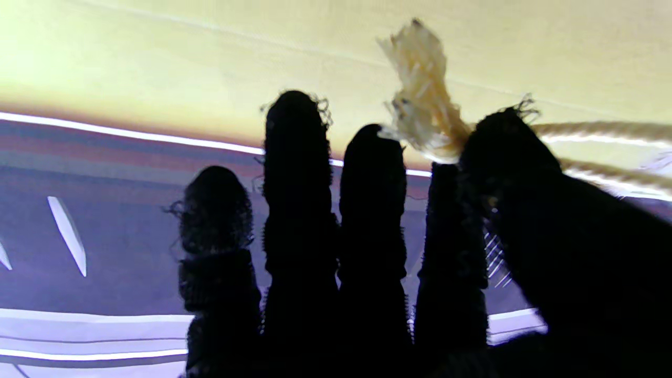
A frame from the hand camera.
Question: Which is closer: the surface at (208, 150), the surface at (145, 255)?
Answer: the surface at (208, 150)

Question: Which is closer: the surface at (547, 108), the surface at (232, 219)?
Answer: the surface at (232, 219)

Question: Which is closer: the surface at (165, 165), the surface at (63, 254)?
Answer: the surface at (165, 165)

